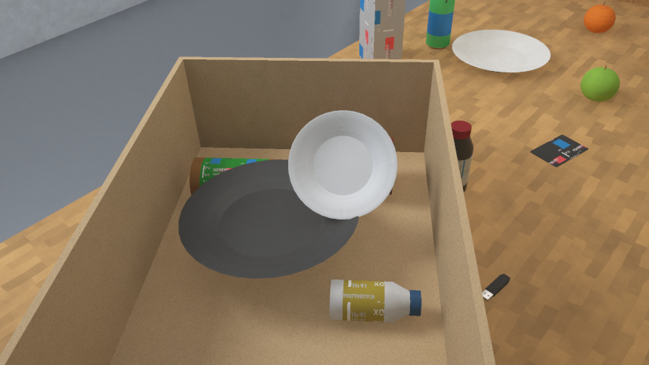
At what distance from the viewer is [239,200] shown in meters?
0.770

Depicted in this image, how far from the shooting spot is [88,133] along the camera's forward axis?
2.677m

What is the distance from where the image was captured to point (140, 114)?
110.39 inches

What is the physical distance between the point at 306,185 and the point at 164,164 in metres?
0.219

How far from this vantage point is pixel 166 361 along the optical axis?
2.092ft

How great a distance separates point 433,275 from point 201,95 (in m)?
0.464

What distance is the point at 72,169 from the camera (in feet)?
8.060

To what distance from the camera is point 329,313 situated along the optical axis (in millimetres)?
684

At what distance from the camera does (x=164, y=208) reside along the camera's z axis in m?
0.799

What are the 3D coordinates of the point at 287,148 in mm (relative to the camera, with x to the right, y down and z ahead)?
(-64, -58, 954)

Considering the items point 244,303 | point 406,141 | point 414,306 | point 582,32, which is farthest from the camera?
point 582,32

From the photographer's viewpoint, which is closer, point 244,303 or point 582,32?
point 244,303

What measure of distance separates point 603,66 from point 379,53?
1.553ft

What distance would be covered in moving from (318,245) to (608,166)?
52.5 cm

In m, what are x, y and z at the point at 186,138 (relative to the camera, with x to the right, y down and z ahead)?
(-0.220, -0.070, 0.888)

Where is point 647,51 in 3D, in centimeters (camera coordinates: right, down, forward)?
(70.4, -28.6, 121.1)

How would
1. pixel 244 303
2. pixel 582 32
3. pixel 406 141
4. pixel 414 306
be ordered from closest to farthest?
pixel 414 306
pixel 244 303
pixel 406 141
pixel 582 32

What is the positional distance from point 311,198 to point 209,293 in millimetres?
179

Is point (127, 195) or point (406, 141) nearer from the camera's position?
point (127, 195)

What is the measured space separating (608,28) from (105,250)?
46.31 inches

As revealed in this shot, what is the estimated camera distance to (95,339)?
60.0 centimetres

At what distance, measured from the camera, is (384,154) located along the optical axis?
71.5 cm
